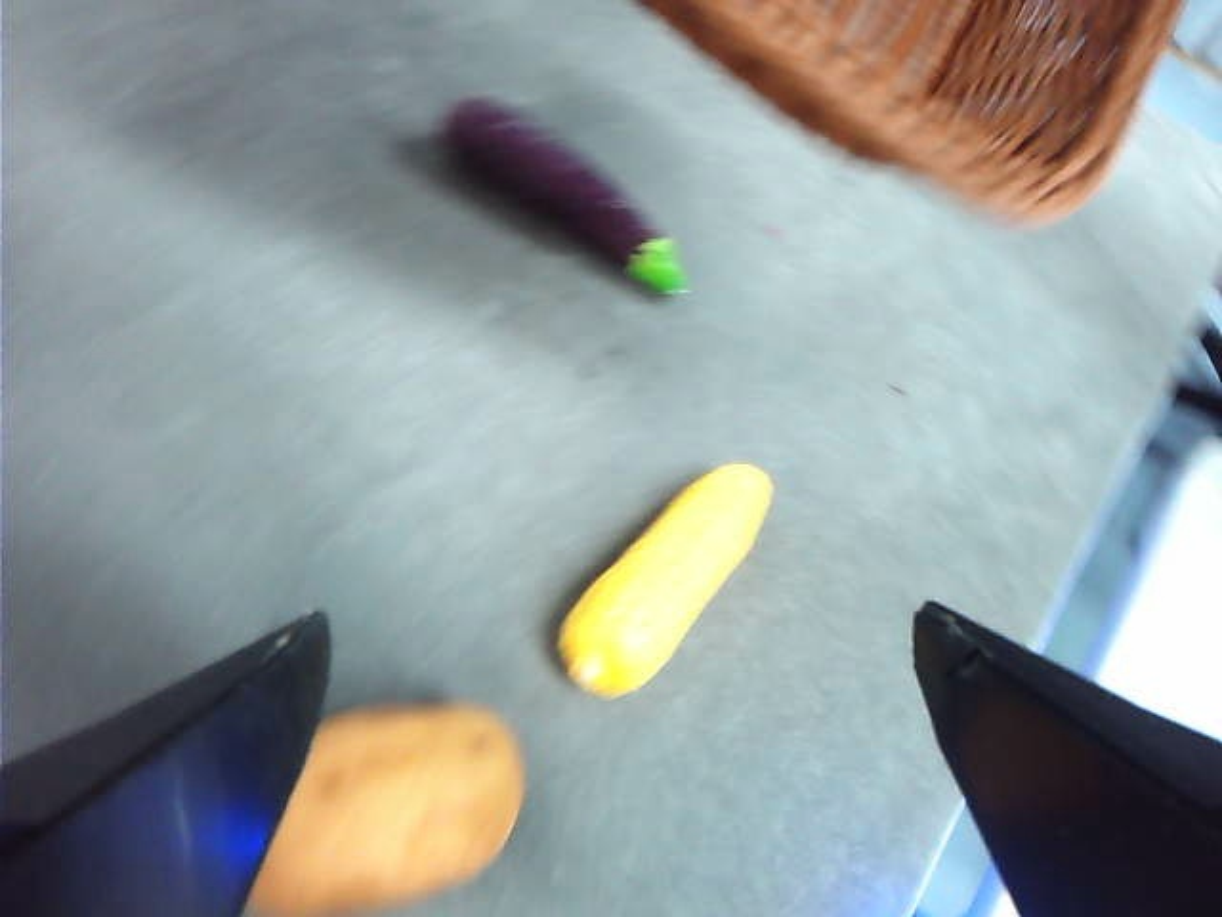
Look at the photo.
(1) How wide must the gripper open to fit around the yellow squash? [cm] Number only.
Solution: 3.8
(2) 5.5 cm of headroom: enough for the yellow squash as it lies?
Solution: Yes.
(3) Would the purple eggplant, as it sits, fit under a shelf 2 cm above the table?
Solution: No.
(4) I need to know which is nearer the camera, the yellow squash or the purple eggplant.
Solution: yellow squash
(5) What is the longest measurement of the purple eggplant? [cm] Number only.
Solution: 15.9
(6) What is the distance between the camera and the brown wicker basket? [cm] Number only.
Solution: 31.6
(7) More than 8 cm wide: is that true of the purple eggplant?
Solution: No.
